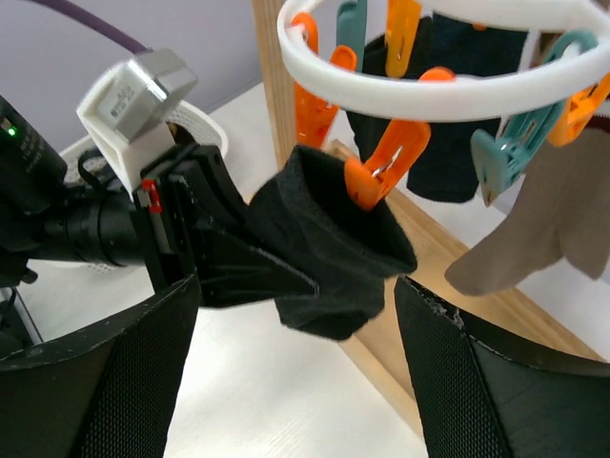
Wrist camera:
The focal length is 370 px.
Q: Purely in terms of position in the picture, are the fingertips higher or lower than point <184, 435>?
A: higher
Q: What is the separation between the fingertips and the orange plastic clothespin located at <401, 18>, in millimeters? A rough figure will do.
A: 154
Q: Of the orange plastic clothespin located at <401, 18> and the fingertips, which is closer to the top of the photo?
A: the orange plastic clothespin located at <401, 18>
